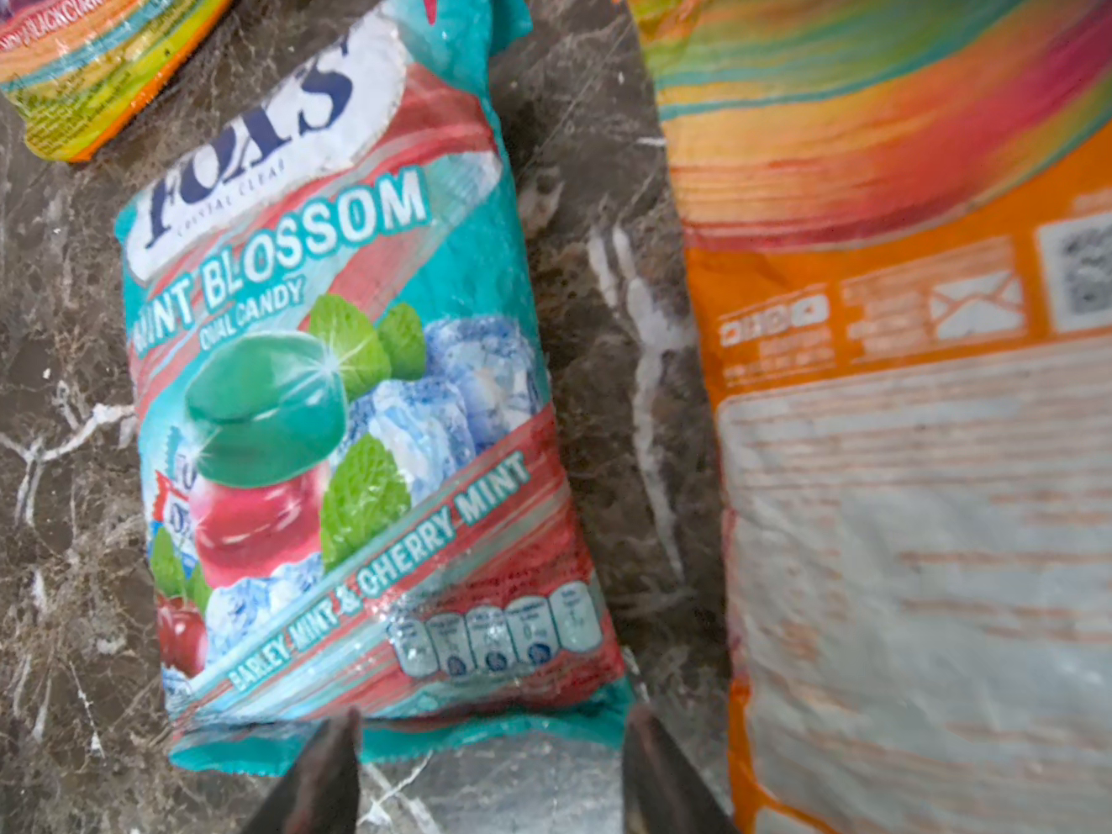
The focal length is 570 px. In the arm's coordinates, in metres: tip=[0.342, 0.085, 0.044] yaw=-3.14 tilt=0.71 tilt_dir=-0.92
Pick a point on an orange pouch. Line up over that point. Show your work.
Orange pouch: pixel (979, 124)
Where the gripper would land: (510, 718)
Gap right in the picture ≈ 0.069 m
Gap up in the picture ≈ 0.082 m
Picture right, in the arm's axes = (cos(yaw), sin(yaw)) = (cos(-3.14), sin(-3.14)) = (-1.000, -0.002)
Picture up, in the arm's axes = (-sin(yaw), cos(yaw)) = (0.002, -1.000)
Move = gap right × picture right + gap up × picture up = 0.069 × (-1.000, -0.002) + 0.082 × (0.002, -1.000) = (-0.069, -0.082) m
Goal = tip + move = (0.342, 0.085) + (-0.069, -0.082) = (0.273, 0.003) m
Length of the move = √((-0.069)² + (-0.082)²) = 0.107 m
Already lined up (within 0.02 m)? 0.107 ≥ 0.02, so no
